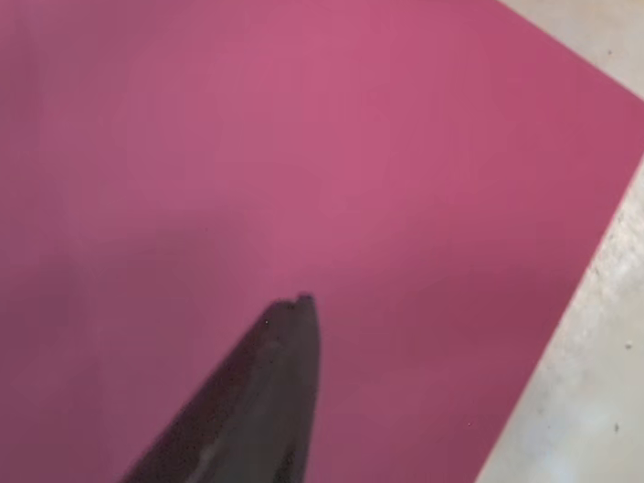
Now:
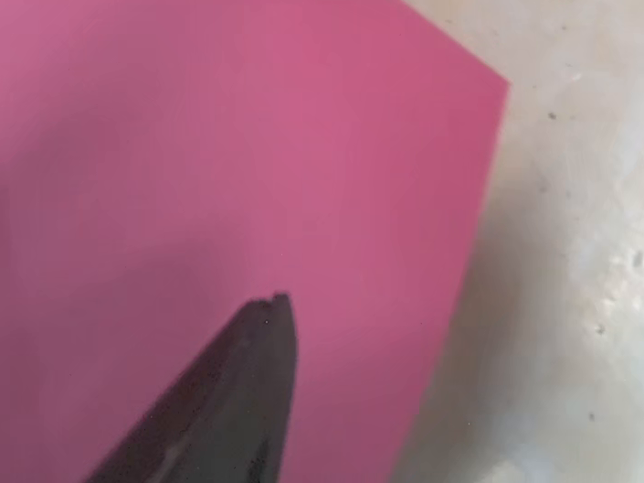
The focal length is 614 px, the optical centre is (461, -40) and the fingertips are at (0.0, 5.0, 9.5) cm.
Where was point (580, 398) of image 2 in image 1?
[607, 410]
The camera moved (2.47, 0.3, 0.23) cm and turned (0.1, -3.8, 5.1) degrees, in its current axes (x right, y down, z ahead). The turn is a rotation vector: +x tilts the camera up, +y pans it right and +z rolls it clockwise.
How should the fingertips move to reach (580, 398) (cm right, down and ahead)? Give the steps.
In image 1: (607, 410)
Lens distortion: small
With the camera's turn undone = (607, 410) rotated by (-0.1, 3.8, -5.1) degrees = (692, 404)
Parallax in x = 692 - 580 = 112 px
Pixels from centre = 692 - 461 = 231 px
Depth = (focal length · move right - pixels from centre · move ahead) / parallax = (614 · 2.47 - 231 · 0.23) / 112 = (1516.58 - 53.13) / 112 = 1463.45 / 112 = 13.1 cm
Right of the camera ≈ 2.5 cm
Down from the camera ≈ 8.7 cm
Offset = (right, down, depth) - fingertips = (2.5, 8.7, 13.1) - (0.0, 5.0, 9.5) = (2.5, 3.7, 3.6) cm
Would the fingertips close on that exact spot? no
